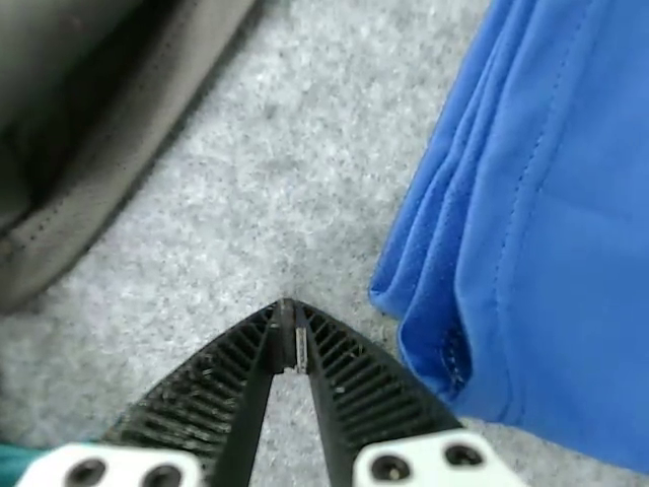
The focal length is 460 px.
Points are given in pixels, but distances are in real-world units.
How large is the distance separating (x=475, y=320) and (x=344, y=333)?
1.35 inches

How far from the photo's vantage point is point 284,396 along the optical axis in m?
0.13

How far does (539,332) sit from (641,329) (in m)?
0.03

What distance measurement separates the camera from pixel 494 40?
11.0 cm

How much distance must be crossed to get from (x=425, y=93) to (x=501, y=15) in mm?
24

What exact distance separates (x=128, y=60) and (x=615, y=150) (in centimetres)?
11.7

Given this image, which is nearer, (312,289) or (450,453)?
(450,453)

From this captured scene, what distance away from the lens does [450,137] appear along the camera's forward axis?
0.11 m

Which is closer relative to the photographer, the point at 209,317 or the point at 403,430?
the point at 403,430

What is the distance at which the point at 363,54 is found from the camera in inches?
4.39

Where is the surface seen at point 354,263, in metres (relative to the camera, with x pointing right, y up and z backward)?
(0.011, -0.007, -0.121)

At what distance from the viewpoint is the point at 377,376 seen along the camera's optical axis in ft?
0.31

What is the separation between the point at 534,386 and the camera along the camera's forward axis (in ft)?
0.40

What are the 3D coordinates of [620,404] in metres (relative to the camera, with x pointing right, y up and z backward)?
(0.080, -0.043, -0.120)

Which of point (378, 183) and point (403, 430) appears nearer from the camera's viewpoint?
point (403, 430)

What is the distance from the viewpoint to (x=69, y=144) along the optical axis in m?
0.11

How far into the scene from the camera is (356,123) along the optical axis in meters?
0.11

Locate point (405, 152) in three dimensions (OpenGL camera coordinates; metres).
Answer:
(0.023, 0.021, -0.116)

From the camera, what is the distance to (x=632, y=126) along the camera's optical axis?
0.11 metres

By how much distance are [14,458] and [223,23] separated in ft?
0.43

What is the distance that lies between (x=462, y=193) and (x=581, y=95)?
3.5 centimetres
